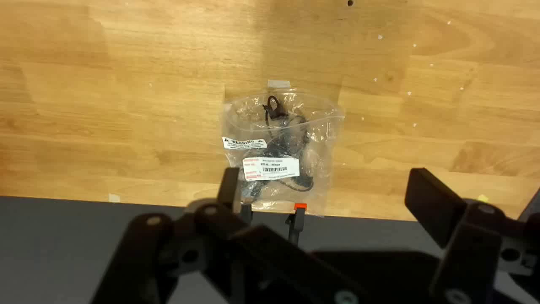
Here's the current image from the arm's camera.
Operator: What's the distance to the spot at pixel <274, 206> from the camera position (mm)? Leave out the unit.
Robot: 690
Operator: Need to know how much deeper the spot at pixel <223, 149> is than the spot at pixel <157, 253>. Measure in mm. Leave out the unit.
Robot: 521
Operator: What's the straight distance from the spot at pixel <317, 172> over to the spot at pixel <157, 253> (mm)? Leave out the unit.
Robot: 567
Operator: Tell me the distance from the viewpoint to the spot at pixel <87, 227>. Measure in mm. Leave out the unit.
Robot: 1001
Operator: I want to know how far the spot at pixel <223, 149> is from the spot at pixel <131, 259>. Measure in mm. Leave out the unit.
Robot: 529
